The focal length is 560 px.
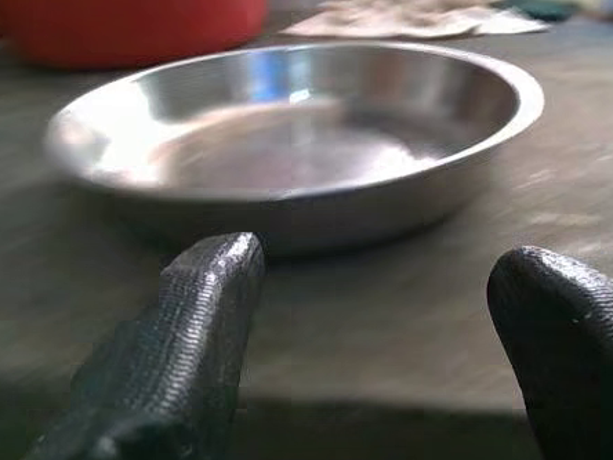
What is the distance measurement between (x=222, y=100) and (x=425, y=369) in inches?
7.58

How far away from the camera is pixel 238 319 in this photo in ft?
0.29

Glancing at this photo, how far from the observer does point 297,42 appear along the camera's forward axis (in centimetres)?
49.3

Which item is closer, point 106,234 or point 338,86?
point 106,234

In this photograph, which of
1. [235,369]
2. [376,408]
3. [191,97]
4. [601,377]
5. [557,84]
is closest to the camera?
[601,377]

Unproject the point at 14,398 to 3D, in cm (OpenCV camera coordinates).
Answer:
(-7.3, 4.2, 14.7)

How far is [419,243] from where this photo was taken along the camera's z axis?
0.18 m

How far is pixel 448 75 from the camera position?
26.1 centimetres

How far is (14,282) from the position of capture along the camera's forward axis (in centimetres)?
18.1

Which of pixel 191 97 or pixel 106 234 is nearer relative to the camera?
pixel 106 234

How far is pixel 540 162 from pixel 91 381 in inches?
8.31

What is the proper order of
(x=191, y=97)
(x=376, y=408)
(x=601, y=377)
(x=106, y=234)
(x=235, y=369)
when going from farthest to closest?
(x=191, y=97) > (x=106, y=234) > (x=376, y=408) > (x=235, y=369) > (x=601, y=377)

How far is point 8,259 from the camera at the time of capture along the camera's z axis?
0.638ft

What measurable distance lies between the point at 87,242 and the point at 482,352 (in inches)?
5.41

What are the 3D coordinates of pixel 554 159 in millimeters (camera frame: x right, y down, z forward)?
(105, -30, 232)

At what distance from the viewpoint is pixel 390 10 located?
0.56 meters

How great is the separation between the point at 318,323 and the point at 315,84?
6.73 inches

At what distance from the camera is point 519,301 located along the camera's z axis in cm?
9.1

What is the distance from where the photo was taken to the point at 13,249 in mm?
200

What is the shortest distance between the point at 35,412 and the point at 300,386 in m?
0.07

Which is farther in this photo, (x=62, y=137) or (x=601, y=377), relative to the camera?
(x=62, y=137)

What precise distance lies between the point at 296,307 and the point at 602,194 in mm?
127

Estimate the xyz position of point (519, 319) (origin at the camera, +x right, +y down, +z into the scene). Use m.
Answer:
(0.035, 0.015, 0.091)
